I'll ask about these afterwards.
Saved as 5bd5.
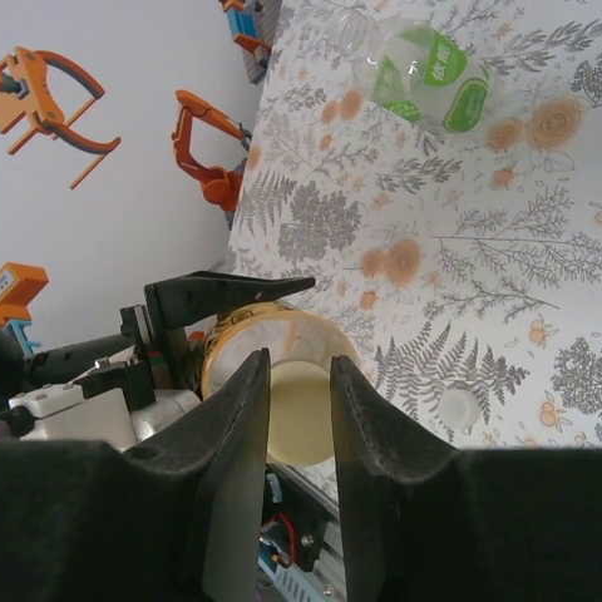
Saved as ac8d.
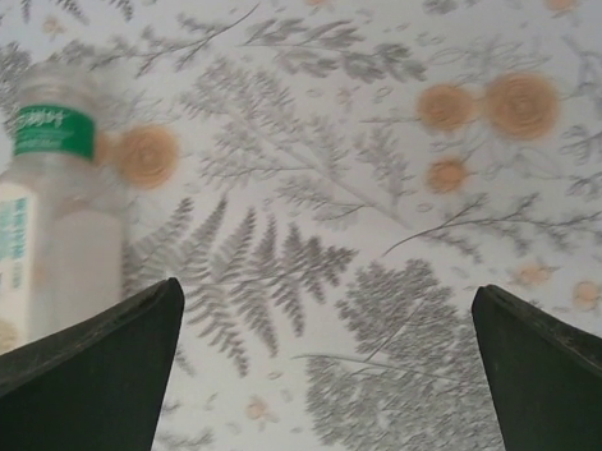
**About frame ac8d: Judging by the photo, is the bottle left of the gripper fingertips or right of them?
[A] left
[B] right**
A

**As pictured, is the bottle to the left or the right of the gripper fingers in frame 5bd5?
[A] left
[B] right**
B

